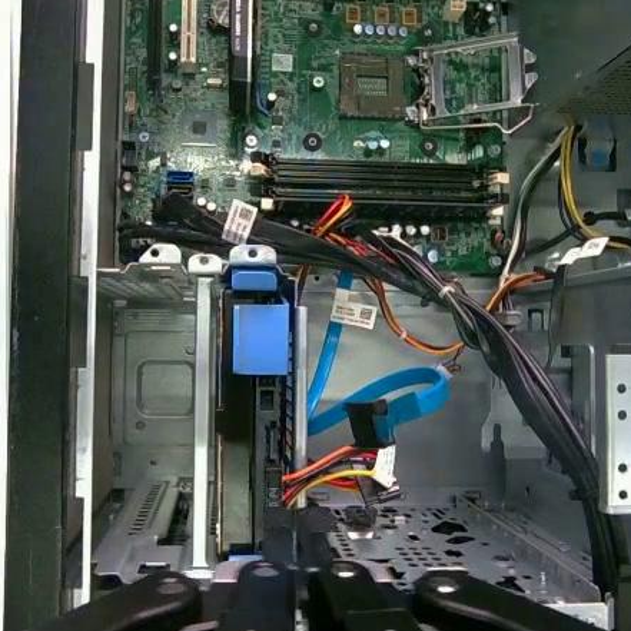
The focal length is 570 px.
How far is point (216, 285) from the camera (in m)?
0.221
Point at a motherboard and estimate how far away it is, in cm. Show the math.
Location: (276, 86)
Edges: (123, 119), (487, 119)
Apparent span = 487 - 123 = 364 px
Real span: about 22.8 cm
Distance from the camera = focal length * real span / apparent span = 570 * 22.8 / 364 = 35.7 cm
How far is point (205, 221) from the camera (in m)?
0.288
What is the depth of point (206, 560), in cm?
21.1
